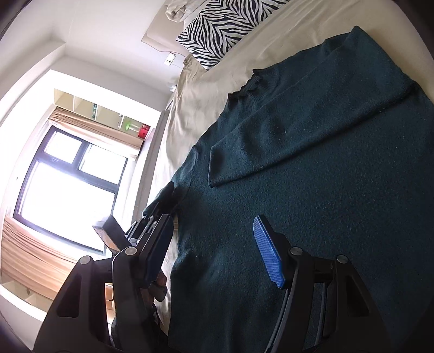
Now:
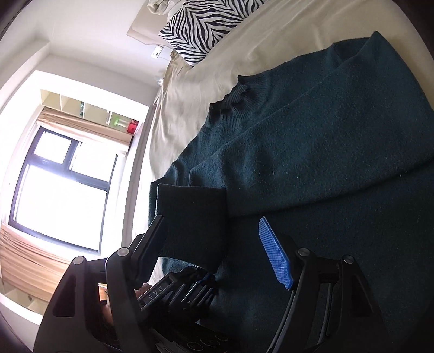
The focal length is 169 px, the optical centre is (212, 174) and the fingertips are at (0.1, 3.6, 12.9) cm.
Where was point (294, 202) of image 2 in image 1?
[304, 144]
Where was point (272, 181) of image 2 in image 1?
[285, 137]
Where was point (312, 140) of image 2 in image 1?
[312, 104]
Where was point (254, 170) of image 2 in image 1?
[270, 132]
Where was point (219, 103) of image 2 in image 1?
[236, 92]
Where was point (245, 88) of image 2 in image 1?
[258, 79]
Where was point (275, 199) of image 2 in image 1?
[288, 148]
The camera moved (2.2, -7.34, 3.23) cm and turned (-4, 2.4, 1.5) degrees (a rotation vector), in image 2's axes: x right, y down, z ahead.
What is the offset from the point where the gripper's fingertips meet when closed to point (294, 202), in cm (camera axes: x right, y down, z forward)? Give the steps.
Match in image 1: (304, 144)
Lens distortion: too large to triangulate
Estimated depth ≈ 14.2 cm
Right of the camera ≈ 7.6 cm
Down from the camera ≈ 2.6 cm
From the fingertips = (right, down, depth) - fingertips = (7.6, 2.6, 14.2) - (0.1, 3.6, 12.9) = (7.5, -1.0, 1.3) cm
Between the fingers? no
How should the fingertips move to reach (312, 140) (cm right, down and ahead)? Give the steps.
Match in image 1: (312, 104)
Lens distortion: too large to triangulate
Estimated depth ≈ 14.2 cm
Right of the camera ≈ 9.8 cm
Down from the camera ≈ -3.3 cm
From the fingertips = (right, down, depth) - fingertips = (9.8, -3.3, 14.2) - (0.1, 3.6, 12.9) = (9.7, -6.9, 1.3) cm
Between the fingers? no
